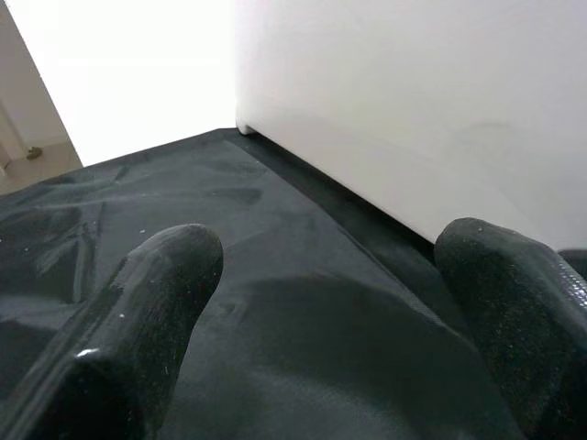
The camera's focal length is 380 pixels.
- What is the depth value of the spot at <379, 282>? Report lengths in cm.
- From where the picture was taken, the spot at <379, 282> is about 25.0 cm away.
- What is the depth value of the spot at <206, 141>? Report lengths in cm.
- From where the picture was taken, the spot at <206, 141> is about 48.6 cm away.
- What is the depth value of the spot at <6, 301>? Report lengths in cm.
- From where the picture was taken, the spot at <6, 301> is about 23.1 cm away.
